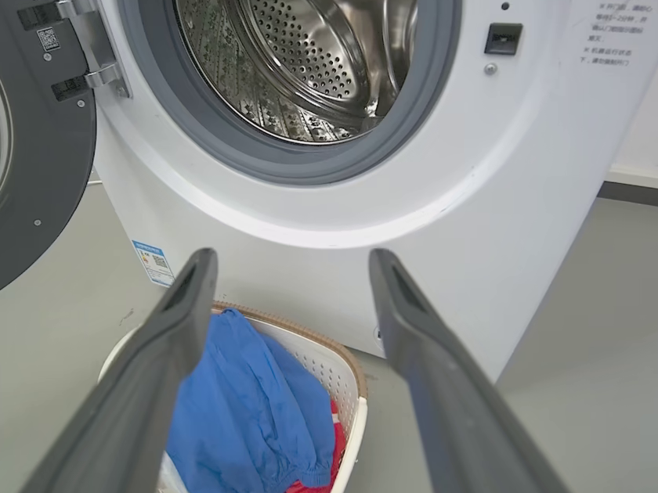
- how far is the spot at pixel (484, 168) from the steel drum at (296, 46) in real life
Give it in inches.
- 20.7 inches.
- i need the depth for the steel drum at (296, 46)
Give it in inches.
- 28.9 inches.
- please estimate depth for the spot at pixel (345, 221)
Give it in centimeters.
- 47.0 centimeters.
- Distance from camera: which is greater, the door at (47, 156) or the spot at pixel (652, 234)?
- The spot at pixel (652, 234).
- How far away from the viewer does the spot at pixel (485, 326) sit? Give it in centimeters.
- 49.0 centimeters.
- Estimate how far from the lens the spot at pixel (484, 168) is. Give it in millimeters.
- 364 millimeters.
